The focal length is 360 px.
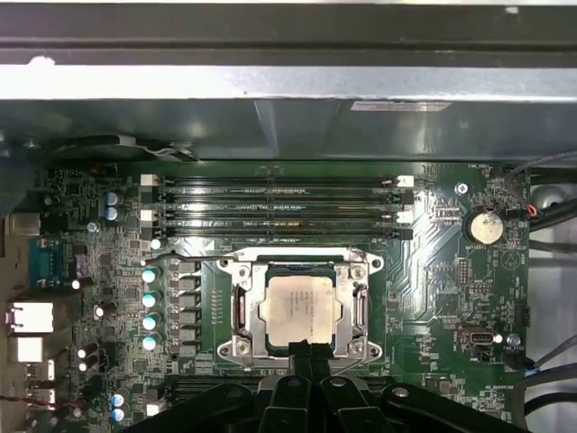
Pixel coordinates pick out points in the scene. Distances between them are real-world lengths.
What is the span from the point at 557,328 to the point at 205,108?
0.868 ft

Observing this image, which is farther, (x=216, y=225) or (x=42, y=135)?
(x=216, y=225)

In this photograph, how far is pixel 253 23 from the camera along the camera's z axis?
7.1 cm

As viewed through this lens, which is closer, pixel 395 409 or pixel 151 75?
pixel 151 75

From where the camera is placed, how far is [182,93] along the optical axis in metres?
0.073

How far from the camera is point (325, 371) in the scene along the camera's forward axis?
127 millimetres

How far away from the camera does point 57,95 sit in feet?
0.239

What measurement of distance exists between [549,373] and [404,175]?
135 millimetres

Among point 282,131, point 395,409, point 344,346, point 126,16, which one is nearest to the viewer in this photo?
point 126,16

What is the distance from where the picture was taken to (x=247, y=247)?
22.4 cm

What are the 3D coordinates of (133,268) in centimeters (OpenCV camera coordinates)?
(-9.8, 3.0, 22.6)

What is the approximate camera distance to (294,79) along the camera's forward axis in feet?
0.239

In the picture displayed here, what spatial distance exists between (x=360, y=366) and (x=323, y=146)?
140 mm

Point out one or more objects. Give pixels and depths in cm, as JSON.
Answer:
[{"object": "cpu", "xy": [299, 309], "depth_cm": 21.7}, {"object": "motherboard", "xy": [433, 280], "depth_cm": 22.5}]

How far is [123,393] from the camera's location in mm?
225

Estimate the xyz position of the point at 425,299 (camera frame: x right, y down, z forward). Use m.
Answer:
(0.087, 0.049, 0.225)

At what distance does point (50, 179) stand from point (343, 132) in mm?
189

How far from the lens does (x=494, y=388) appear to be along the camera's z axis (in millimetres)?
227
